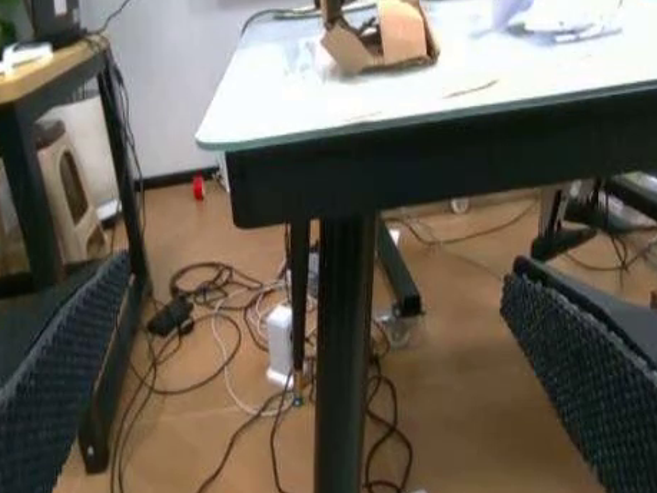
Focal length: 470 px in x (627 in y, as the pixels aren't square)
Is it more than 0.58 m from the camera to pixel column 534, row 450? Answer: yep
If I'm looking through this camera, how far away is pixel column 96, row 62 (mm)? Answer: roughly 1344 mm
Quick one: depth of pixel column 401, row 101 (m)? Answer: roughly 0.30 m
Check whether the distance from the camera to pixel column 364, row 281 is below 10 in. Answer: nope
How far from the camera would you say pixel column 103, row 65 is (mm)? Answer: roughly 1410 mm
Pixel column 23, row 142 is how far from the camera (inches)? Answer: roughly 33 in
